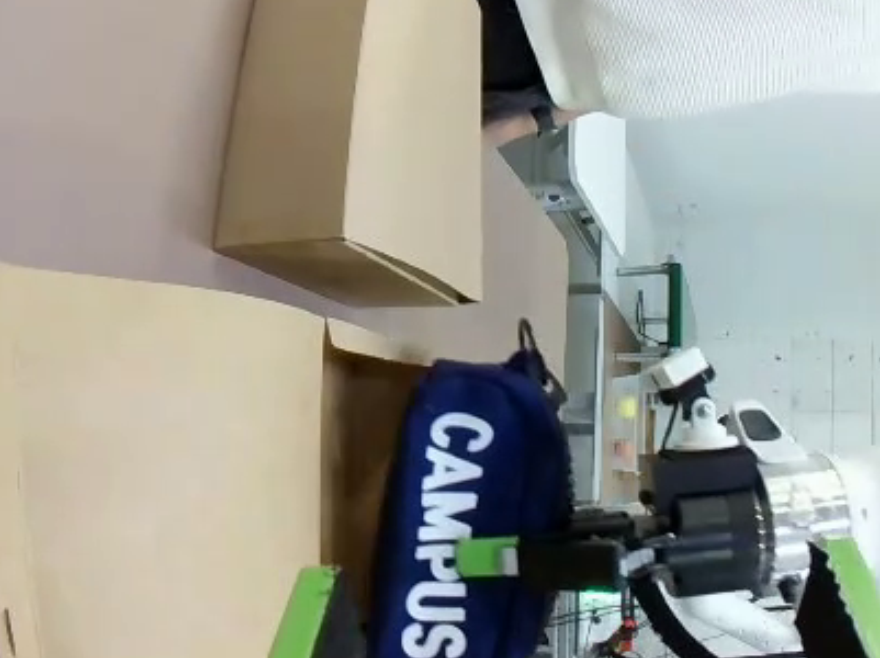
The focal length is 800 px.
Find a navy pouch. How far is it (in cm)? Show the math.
Location: (481, 468)
Endpoints: (387, 497), (565, 527)
Size in the image = √((565 − 387)² + (527 − 497)²) = 181 px
Physical size ≈ 10.8 cm
Depth = focal length × physical size / size in the image = 800 × 10.8 / 181 = 47.7 cm
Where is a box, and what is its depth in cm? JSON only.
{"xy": [350, 191], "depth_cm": 40.1}
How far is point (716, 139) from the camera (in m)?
3.015
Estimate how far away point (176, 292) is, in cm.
28.8
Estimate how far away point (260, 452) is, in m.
0.342
